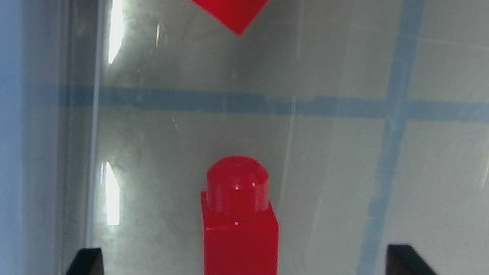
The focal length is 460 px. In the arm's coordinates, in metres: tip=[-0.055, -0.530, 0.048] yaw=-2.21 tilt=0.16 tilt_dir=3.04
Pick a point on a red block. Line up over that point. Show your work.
Red block: at (239, 218)
Spot straight below the gripper: (230, 213)
Gap right in the image ≈ 0.003 m
Gap up in the image ≈ -0.003 m
Image right, in the arm's axes = (cos(yaw), sin(yaw)) = (cos(-2.21), sin(-2.21)) = (-0.597, -0.803)
Image up, in the arm's axes = (-sin(yaw), cos(yaw)) = (0.803, -0.597)
Move = gap right * image right + gap up * image up = 0.003 * (-0.597, -0.803) + (-0.003) * (0.803, -0.597) = (-0.004, -0.001) m
Goal = tip + move = (-0.055, -0.530) + (-0.004, -0.001) = (-0.059, -0.531) m
Length of the move = sqrt((-0.004)^2 + (-0.001)^2) = 0.004 m
Lined up before moving (within 0.02 m)? 0.004 < 0.02, so yes
